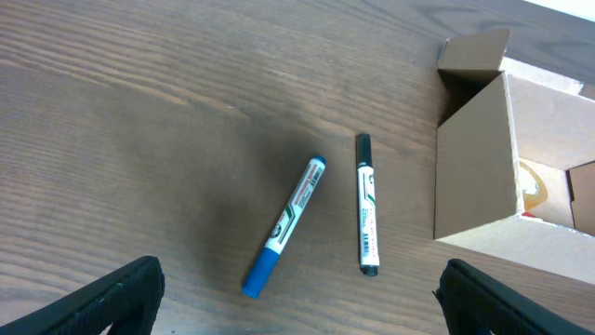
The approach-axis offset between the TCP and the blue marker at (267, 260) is 0.12 m.
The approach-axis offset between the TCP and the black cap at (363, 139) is 0.23 m.
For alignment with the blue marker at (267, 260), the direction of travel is left.
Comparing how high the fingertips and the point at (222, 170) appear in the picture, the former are lower.
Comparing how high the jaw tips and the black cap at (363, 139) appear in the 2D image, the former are lower.
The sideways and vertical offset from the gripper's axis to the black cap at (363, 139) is 0.07 m to the right and 0.04 m down.
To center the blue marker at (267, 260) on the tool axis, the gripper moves 0.03 m to the left and 0.10 m down.
